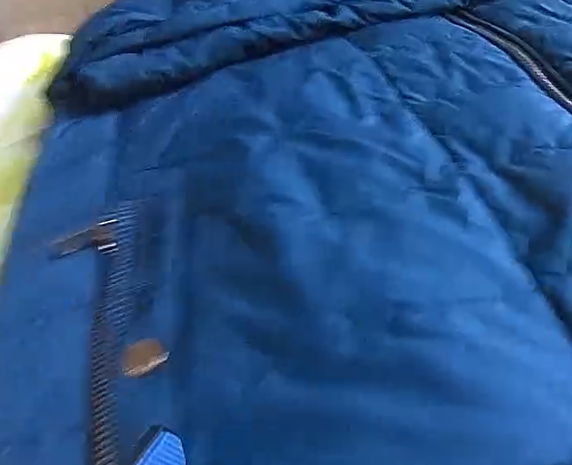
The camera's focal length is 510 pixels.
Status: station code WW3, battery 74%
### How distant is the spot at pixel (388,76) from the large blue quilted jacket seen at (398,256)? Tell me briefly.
My estimate is 10.7 centimetres.

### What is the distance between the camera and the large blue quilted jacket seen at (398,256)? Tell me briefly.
Depth: 13.8 centimetres.

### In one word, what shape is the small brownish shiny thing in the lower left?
Round

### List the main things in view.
Blue jacket, zippers, metal button, blue gripper tip

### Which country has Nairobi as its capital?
Kenya

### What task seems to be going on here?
Handling a piece of clothing

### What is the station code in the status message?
WW3

